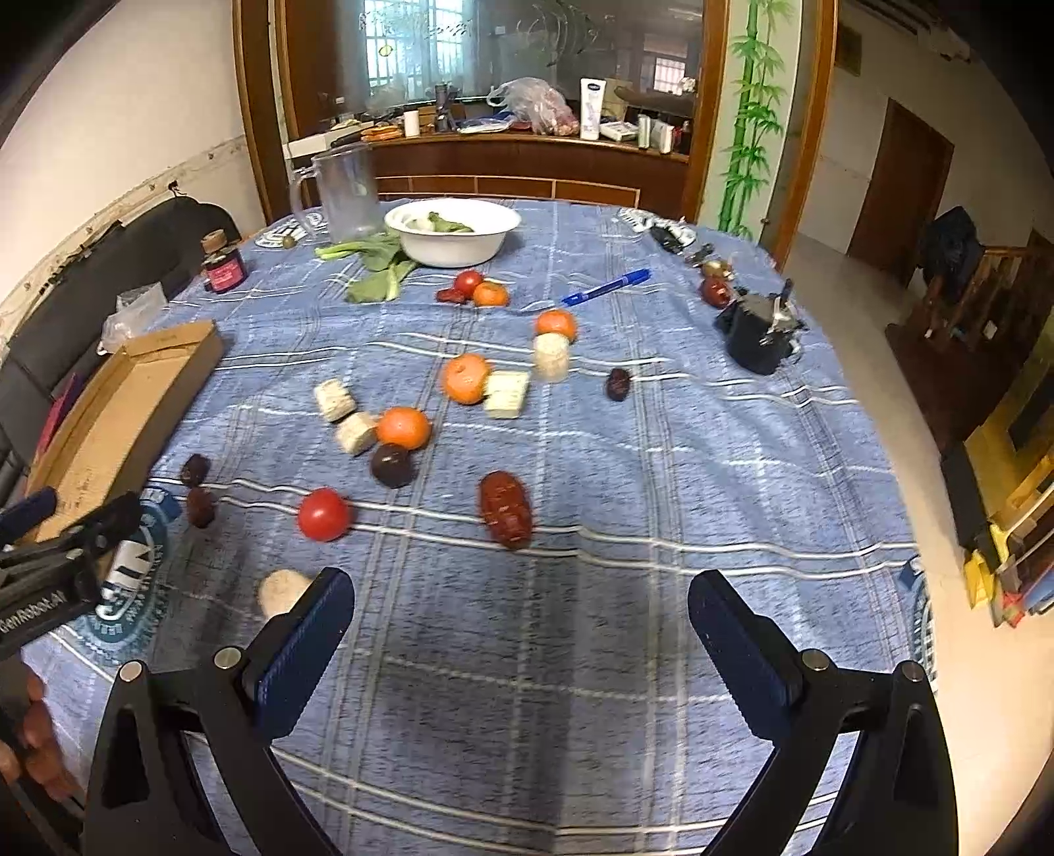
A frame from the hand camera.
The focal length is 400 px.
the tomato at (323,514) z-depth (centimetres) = 19.9
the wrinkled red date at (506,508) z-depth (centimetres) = 20.7
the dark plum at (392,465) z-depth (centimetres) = 22.4
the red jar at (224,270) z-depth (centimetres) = 40.5
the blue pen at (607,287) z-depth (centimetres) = 38.5
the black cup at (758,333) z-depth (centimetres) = 28.3
